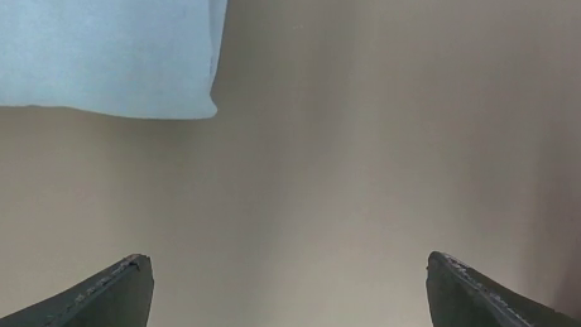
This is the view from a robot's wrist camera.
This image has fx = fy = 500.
Side offset from my fingertips to the cloth at (77, 3), in mm? Roughly is fine. left by 99 mm
The cloth at (77, 3) is how far from the camera, in mm? Roughly is fine. 229 mm
